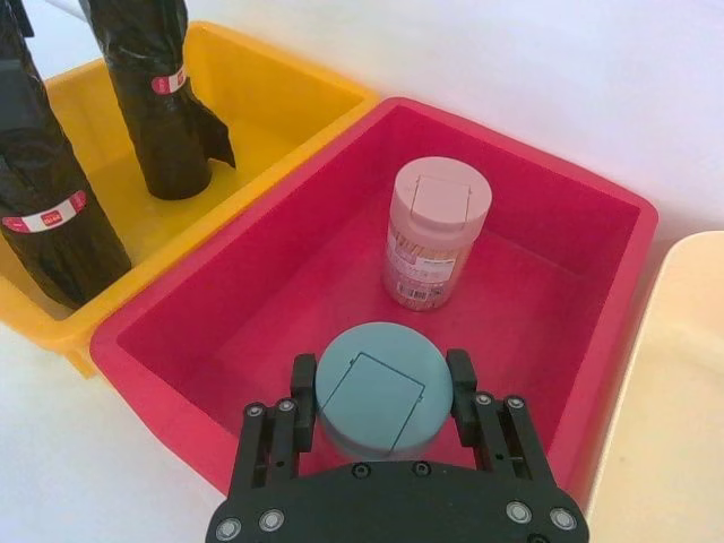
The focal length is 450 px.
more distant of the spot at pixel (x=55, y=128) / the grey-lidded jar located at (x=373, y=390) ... spot at pixel (x=55, y=128)
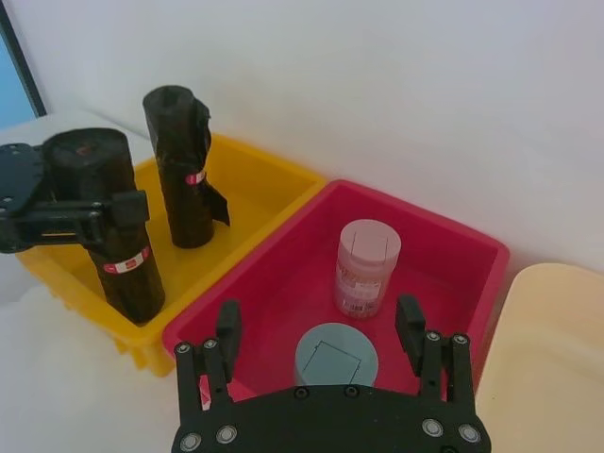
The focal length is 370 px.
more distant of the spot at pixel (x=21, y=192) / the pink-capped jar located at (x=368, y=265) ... pink-capped jar located at (x=368, y=265)
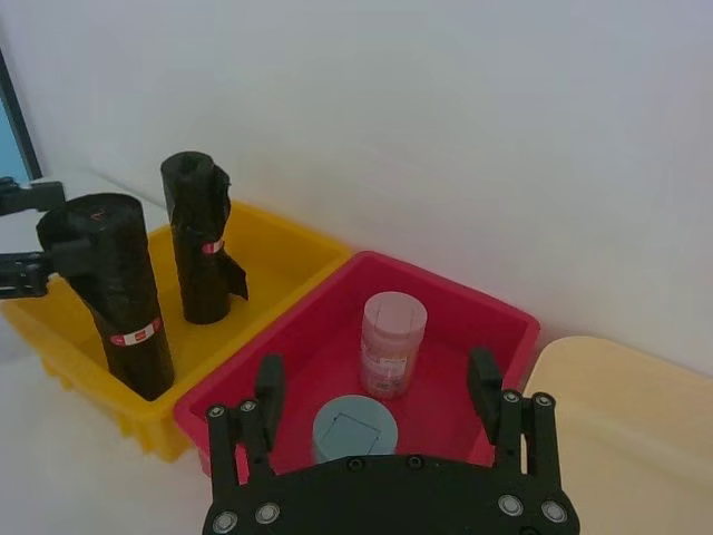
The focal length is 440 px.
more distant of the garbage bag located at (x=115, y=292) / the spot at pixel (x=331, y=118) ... spot at pixel (x=331, y=118)
